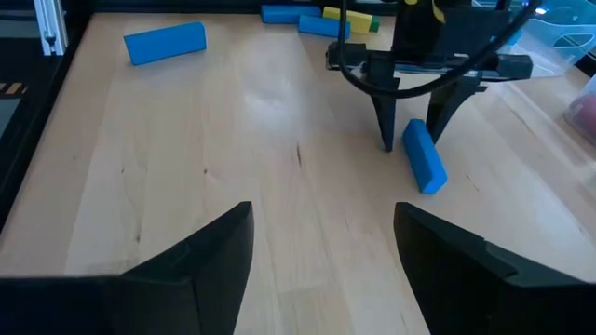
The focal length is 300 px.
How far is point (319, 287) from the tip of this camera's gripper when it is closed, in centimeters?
12.9

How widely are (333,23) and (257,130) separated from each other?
0.235 metres

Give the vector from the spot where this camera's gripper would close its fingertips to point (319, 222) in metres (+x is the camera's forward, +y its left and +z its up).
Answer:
(0.141, -0.008, -0.029)

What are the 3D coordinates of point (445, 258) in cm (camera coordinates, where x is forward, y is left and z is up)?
(7.6, -3.8, -2.3)

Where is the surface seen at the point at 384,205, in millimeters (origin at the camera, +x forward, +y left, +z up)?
(268, -77, -35)

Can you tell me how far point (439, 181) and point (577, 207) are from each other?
5.97 inches

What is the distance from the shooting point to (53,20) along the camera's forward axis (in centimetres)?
34.0

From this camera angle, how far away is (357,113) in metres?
0.341

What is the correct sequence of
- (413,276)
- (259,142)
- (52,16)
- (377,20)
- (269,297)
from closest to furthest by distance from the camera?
1. (413,276)
2. (269,297)
3. (259,142)
4. (52,16)
5. (377,20)

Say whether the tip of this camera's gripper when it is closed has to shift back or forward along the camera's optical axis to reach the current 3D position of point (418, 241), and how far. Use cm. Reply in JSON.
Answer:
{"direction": "back", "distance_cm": 2.0}

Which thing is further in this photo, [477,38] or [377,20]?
[377,20]

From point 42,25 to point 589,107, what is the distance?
0.641 metres

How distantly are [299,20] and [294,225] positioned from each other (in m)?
0.322

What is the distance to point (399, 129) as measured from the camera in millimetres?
334

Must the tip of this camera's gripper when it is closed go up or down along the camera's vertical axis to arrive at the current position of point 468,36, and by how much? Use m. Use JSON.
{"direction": "up", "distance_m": 0.117}

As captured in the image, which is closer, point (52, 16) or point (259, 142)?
point (259, 142)

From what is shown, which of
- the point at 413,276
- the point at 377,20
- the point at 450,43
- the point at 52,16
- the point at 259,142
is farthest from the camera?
the point at 377,20

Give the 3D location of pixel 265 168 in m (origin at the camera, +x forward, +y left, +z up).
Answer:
(0.278, 0.029, -0.003)

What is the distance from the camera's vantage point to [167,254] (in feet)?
0.216

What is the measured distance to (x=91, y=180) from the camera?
0.821ft

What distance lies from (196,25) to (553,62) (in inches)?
19.33

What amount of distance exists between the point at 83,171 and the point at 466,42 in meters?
0.329

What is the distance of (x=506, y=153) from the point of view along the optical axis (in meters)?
0.330

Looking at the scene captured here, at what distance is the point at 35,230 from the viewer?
219mm

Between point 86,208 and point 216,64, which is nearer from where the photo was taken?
point 86,208

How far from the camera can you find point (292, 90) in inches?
13.96

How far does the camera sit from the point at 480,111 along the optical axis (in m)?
0.372
